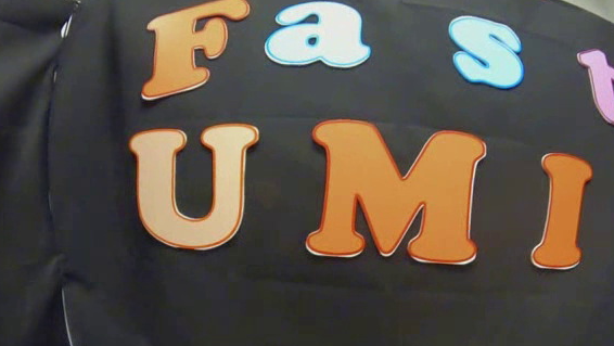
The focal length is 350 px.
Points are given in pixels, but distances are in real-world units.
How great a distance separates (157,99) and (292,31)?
0.355 metres

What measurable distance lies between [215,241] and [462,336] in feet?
1.916

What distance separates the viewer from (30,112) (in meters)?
0.705

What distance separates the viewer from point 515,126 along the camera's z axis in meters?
0.626

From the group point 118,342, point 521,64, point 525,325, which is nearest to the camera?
point 525,325

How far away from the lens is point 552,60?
62.3cm

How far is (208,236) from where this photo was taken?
0.716m

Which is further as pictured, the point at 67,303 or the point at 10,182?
the point at 67,303

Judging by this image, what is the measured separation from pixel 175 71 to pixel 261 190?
0.405 m

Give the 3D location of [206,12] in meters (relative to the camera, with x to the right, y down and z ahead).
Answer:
(-0.240, -0.486, 0.779)

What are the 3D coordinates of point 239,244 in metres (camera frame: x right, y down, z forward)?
(-0.143, 0.167, 0.702)

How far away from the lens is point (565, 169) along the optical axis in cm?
59.2

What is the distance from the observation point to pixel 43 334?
24.46 inches

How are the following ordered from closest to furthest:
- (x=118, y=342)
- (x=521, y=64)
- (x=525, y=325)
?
(x=525, y=325)
(x=521, y=64)
(x=118, y=342)

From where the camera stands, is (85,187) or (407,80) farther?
(85,187)

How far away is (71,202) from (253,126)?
550 millimetres

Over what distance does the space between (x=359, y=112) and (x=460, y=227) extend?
0.323 metres

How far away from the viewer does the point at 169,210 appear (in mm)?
739

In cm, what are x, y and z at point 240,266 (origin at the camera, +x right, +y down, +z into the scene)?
(-14.2, 22.0, 69.8)

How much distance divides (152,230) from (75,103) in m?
0.477

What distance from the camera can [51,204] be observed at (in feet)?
2.573

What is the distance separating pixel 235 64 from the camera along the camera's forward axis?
747 millimetres
